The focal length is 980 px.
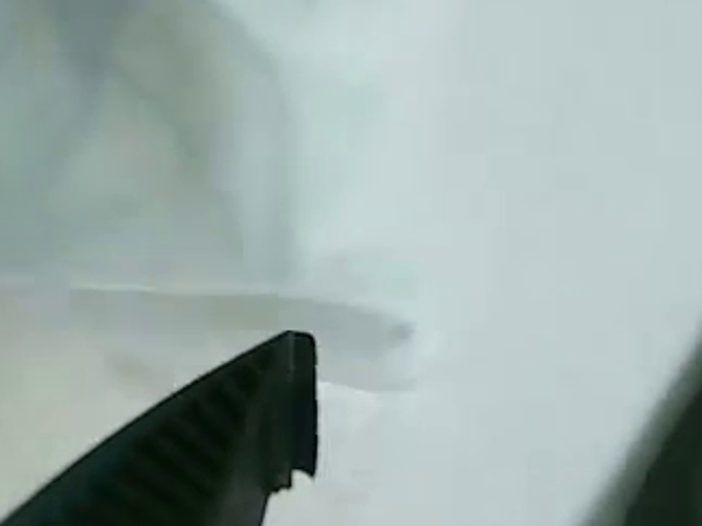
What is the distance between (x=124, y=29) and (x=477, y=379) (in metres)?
0.120

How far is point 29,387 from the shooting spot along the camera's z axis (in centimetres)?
23.7

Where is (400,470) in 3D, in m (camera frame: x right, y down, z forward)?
(0.013, 0.052, 0.249)

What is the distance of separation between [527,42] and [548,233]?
47 mm

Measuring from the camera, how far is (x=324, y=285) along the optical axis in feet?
0.786

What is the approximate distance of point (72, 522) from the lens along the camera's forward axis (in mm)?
96

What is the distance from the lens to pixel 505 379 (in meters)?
0.248

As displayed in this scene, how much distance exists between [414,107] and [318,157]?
0.026 metres

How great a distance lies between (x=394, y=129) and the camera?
23.6 centimetres

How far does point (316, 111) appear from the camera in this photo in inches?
9.17

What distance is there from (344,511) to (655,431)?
0.083 m

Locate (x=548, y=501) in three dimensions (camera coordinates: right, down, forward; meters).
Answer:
(0.051, 0.061, 0.254)

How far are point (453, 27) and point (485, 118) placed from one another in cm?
2.3

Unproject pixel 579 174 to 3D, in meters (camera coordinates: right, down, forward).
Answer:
(0.057, -0.022, 0.242)

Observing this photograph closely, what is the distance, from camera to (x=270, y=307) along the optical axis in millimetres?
239

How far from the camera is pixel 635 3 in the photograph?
23.7 centimetres

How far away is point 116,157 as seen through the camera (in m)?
0.230
